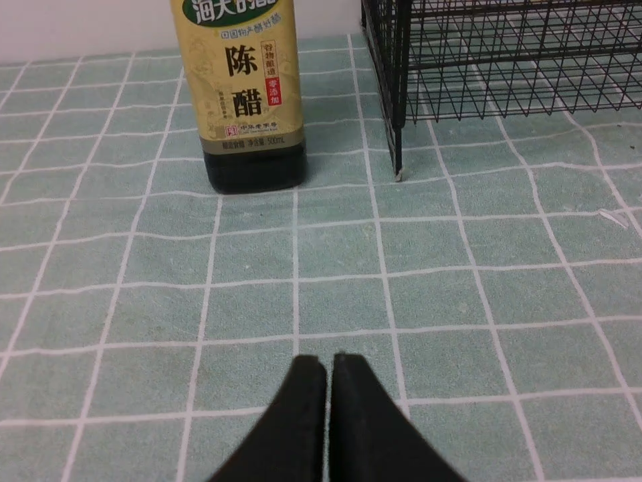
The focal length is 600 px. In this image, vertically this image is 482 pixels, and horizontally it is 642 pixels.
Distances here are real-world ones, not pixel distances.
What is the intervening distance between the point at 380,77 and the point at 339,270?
0.184m

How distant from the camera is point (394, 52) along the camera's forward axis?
35.8 cm

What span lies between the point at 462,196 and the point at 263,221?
0.415 ft

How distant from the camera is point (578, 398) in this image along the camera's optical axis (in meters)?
0.274

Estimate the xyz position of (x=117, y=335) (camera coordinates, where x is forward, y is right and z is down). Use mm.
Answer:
(313, -106, 49)

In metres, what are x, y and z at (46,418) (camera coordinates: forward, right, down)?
(0.278, -0.127, 0.082)

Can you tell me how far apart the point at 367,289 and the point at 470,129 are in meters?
0.174

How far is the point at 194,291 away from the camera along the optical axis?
0.334 meters

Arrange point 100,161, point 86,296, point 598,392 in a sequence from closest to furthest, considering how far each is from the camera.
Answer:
point 598,392 < point 86,296 < point 100,161

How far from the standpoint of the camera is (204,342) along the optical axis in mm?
307

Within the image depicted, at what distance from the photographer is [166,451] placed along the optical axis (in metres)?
0.263

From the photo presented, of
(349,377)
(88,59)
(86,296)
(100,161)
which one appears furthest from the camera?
(88,59)

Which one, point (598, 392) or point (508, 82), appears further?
point (508, 82)

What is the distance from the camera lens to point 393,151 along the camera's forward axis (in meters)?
0.399

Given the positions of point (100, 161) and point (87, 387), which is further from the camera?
point (100, 161)

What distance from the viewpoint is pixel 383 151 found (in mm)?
425

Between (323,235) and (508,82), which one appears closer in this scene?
(323,235)

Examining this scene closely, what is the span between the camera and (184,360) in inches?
11.76

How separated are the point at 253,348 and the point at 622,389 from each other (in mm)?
174

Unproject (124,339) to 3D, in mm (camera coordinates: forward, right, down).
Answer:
(312, -102, 51)

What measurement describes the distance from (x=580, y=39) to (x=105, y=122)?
40.2 centimetres

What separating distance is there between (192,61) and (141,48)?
0.260 m

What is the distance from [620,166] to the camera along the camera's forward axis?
1.313ft
